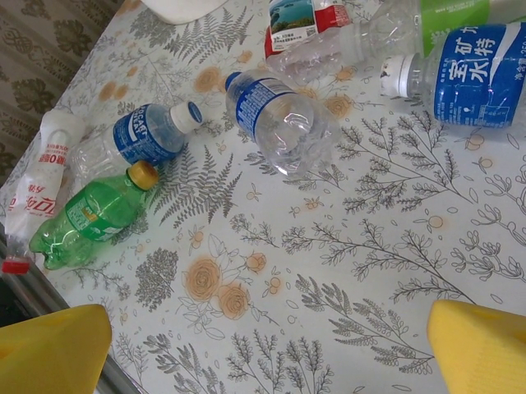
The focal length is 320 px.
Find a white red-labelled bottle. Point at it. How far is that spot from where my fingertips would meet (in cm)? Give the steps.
Where the fingertips would meet: pixel (269, 318), depth ≈ 9.3 cm
White red-labelled bottle: pixel (45, 185), depth ≈ 43.4 cm
Forward = object depth - fingertip depth = 43.4 - 9.3 = 34.1 cm
Right of the fingertips ≈ -30.2 cm
Down from the fingertips ≈ -5.2 cm
Straight-line distance = sqrt(forward^2 + right^2 + down^2) = sqrt(34.1^2 + (-30.2)^2 + (-5.2)^2) = 45.8 cm
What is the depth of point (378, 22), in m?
0.257
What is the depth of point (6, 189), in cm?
55.6
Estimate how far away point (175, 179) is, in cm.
36.7
